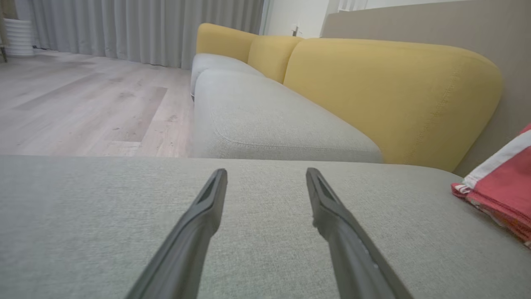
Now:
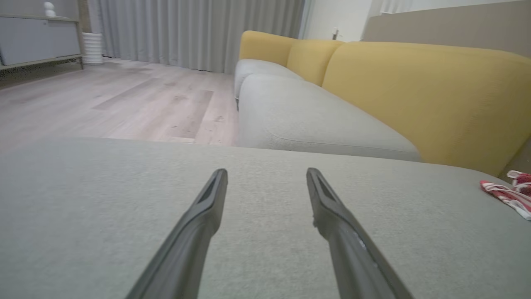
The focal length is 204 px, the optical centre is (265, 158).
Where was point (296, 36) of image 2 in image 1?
[256, 32]
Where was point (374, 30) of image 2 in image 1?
[333, 27]
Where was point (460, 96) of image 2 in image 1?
[419, 93]
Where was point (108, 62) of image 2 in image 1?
[40, 54]
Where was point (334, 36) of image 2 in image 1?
[294, 33]
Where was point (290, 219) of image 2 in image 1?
[224, 285]
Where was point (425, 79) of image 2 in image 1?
[384, 76]
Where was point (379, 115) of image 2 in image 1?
[340, 113]
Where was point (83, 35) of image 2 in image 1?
[5, 21]
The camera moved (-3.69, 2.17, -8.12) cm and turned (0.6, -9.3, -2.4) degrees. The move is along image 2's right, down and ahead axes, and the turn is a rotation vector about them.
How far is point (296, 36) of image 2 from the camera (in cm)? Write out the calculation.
Same point in image 1: (256, 32)
Lens distortion: small
Without the rotation = (256, 32) rotated by (-0.6, 9.3, 2.4) degrees = (294, 34)
Parallax in x = 294 − 296 = -2 px, too small to triangulate
Depth ≈ 326.4 cm
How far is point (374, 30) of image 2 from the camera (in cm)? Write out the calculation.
Same point in image 1: (333, 27)
Lens distortion: small
Without the rotation = (333, 27) rotated by (-0.6, 9.3, 2.4) degrees = (378, 24)
Parallax in y = 24 − 30 = -6 px, too small to triangulate
Depth ≈ 147.9 cm
